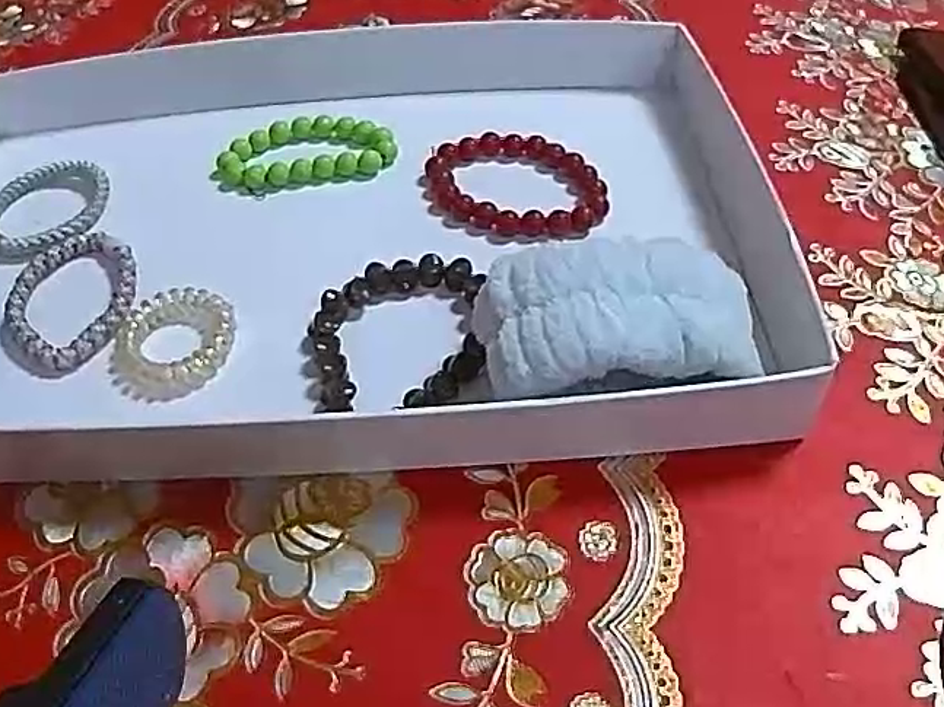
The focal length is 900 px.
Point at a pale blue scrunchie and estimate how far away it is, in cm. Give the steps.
Pixel: (569, 314)
Endpoints: (472, 327), (747, 299)
Apparent span = √((747 − 472)² + (327 − 299)²) = 276 px
True span ≈ 8.1 cm
Depth = focal length × true span / apparent span = 900 × 8.1 / 276 = 26.4 cm
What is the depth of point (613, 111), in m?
0.393
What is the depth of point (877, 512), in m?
0.256
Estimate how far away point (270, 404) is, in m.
0.273
